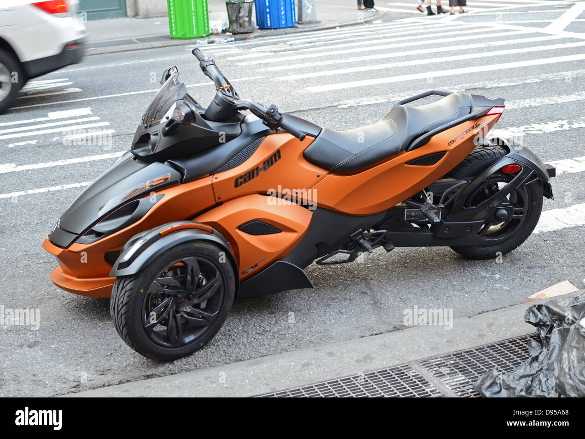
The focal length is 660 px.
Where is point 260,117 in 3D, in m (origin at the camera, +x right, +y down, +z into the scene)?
(-0.16, -0.52, 3.37)

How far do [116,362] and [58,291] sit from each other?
1.03 m

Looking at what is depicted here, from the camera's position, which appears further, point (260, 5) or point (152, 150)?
point (260, 5)

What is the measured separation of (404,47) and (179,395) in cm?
1068

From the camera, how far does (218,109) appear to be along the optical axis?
3.50 m

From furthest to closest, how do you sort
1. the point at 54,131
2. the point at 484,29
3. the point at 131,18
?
the point at 131,18 → the point at 484,29 → the point at 54,131

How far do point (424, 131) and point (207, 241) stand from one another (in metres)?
1.49

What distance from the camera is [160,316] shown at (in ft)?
10.9

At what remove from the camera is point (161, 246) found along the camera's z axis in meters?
3.22

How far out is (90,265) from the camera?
3.56 meters

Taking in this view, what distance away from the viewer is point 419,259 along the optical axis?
4.62 meters

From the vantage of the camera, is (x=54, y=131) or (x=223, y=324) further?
(x=54, y=131)

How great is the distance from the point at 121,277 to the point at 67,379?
2.08 ft

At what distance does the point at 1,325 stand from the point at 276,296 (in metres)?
1.65

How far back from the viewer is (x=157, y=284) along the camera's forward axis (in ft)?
10.6

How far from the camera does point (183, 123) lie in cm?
335

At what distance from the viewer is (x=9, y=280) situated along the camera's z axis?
4432 millimetres

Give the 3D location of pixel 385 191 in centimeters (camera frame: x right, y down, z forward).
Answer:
(55, -17, 391)

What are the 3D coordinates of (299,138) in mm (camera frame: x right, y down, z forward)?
(37, -423, 3436)

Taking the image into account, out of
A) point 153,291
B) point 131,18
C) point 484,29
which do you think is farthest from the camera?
point 131,18

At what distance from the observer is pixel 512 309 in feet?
12.4

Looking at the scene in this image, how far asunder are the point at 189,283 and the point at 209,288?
12 centimetres

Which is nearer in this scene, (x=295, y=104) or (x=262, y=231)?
(x=262, y=231)
